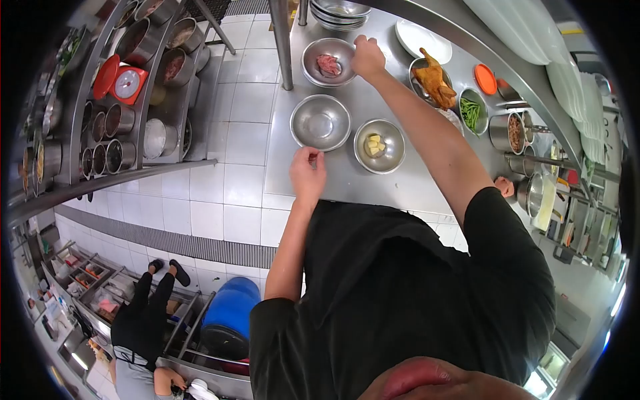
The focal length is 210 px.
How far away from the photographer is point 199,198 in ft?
4.63

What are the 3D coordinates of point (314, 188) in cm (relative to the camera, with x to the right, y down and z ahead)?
(-1.6, -4.1, 45.4)

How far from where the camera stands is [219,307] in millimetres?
1157

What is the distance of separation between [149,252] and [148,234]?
196 mm

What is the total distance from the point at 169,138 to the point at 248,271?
4.022 ft

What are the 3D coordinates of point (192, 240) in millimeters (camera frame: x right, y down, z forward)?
(-1099, 287, 1493)

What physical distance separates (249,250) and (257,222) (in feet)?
0.94

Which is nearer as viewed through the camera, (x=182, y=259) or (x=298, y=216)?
(x=298, y=216)

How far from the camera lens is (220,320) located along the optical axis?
1062mm

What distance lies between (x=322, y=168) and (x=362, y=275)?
28.3 cm

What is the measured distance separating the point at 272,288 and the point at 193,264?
154.9 cm

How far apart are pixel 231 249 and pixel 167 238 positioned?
653mm

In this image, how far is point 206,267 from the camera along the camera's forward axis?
5.123 ft

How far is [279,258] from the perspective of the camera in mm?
455

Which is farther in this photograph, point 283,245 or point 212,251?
point 212,251

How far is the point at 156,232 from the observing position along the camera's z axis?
4.707ft

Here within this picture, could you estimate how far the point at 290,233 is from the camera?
46.2 cm

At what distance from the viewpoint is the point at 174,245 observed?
147.2 centimetres

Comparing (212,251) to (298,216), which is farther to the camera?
(212,251)

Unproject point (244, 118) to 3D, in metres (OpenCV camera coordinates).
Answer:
(-0.539, -0.617, 1.276)

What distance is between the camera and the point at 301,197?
0.46m
